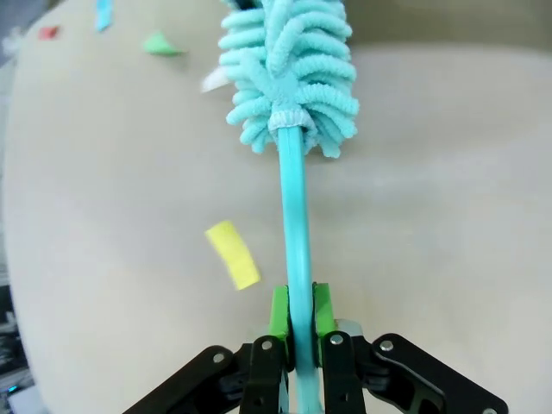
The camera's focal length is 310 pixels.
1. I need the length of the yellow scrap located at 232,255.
The length of the yellow scrap located at 232,255 is about 52 mm.
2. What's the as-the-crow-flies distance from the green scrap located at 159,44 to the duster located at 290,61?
The actual distance between the green scrap located at 159,44 and the duster is close to 186 mm.
